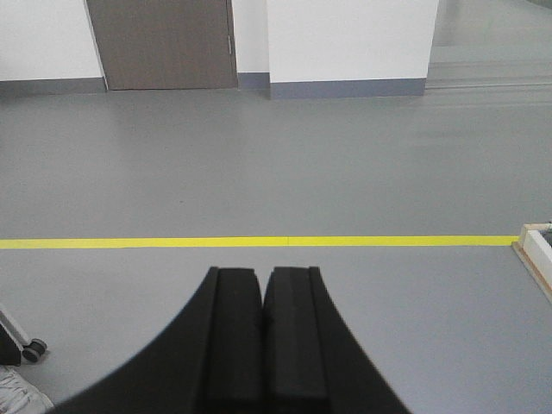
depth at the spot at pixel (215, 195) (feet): 5.9
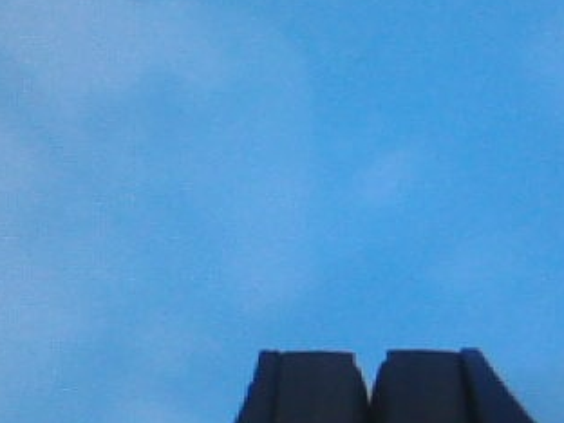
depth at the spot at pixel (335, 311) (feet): 0.7
